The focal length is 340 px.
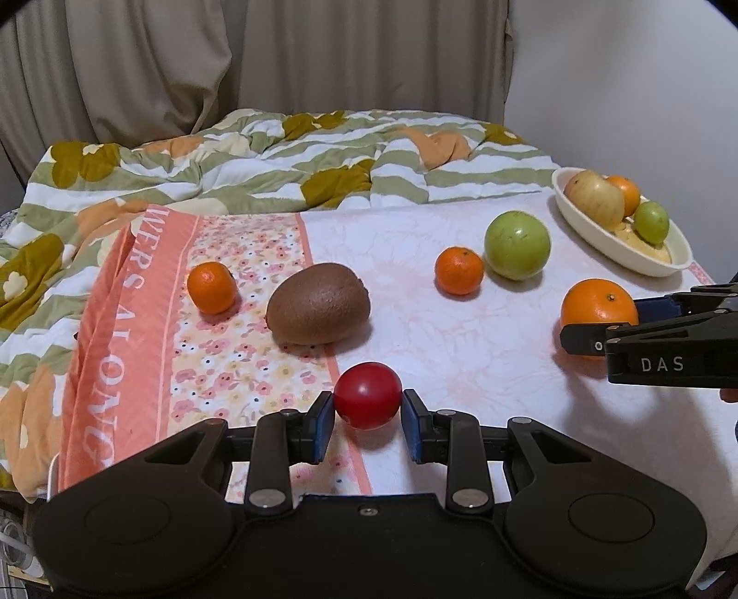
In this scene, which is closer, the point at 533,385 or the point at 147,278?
the point at 533,385

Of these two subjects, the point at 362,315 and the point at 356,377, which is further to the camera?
the point at 362,315

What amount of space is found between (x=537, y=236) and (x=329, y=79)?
1.27m

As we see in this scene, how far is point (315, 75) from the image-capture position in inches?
42.24

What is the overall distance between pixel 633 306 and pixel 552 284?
0.09 meters

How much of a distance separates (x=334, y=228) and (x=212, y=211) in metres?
0.43

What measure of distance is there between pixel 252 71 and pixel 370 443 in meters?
1.34

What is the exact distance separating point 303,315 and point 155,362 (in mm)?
112

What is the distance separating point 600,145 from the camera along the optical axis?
0.81m

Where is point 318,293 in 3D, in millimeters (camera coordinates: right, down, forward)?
(-29, -16, 196)

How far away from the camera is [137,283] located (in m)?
0.25

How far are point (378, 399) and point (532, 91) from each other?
140.0 cm

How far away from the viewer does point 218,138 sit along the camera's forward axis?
2.862 ft

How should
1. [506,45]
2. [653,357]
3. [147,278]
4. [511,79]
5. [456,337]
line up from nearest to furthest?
[653,357], [456,337], [147,278], [506,45], [511,79]

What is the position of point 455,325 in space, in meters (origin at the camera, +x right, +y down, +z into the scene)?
(0.058, 0.003, 0.229)

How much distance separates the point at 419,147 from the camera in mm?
783

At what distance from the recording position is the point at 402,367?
207 mm

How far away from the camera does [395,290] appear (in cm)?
24.9

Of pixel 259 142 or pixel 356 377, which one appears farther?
pixel 259 142

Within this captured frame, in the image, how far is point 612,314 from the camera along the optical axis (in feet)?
0.57

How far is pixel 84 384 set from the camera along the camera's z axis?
0.528 ft

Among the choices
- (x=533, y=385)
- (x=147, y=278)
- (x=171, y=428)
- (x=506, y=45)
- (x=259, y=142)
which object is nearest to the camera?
(x=171, y=428)

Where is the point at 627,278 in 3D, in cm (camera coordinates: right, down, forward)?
(26.0, -4.4, 27.4)
